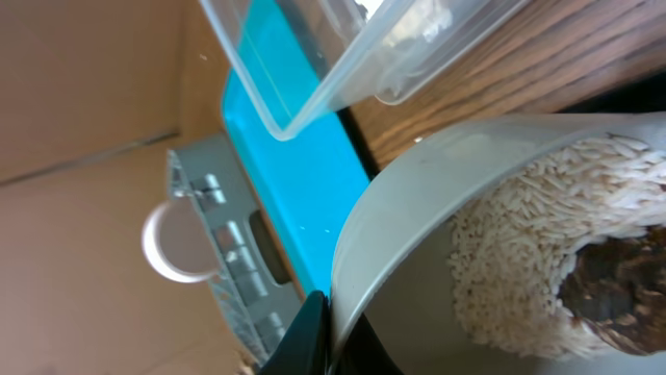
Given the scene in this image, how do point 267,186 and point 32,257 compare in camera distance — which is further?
point 32,257

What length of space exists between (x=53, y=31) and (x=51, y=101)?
22.2 cm

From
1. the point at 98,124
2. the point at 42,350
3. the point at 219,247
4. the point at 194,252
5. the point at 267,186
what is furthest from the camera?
the point at 42,350

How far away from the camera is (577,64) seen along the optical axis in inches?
6.01

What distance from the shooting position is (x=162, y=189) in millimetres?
1100

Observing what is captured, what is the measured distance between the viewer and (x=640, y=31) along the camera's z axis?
13.3 cm

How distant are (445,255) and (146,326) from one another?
1160mm

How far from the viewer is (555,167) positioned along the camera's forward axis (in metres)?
0.107

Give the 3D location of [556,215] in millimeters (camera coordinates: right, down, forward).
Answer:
(76, 10, 113)

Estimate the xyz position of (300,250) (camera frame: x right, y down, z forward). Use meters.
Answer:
(-0.047, 0.103, 0.539)

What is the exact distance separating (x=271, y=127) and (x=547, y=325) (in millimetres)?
158

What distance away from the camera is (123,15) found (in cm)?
54.0

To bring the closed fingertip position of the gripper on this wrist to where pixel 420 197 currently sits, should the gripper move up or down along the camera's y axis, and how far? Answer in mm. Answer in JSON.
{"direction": "up", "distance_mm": 32}

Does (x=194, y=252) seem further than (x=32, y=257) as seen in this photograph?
No

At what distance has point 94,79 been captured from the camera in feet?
2.187

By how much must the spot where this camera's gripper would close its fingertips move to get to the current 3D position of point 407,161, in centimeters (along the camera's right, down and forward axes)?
(2.2, -4.2, 0.0)

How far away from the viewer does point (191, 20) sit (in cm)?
57.7

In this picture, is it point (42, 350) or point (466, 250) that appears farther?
point (42, 350)

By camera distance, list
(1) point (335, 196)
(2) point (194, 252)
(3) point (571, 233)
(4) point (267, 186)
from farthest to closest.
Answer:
(2) point (194, 252) > (4) point (267, 186) > (1) point (335, 196) > (3) point (571, 233)

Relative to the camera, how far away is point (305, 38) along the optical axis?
31.6 cm

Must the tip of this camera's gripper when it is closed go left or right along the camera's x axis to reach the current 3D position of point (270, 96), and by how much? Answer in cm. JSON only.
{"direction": "left", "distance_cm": 3.5}

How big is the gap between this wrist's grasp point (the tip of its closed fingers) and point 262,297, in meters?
0.574

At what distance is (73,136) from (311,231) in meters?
0.758

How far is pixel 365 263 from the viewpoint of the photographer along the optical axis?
2.95 inches

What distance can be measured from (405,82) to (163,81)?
740mm

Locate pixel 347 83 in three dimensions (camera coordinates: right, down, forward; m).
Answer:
(0.008, -0.047, 0.155)

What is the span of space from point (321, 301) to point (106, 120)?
3.175ft
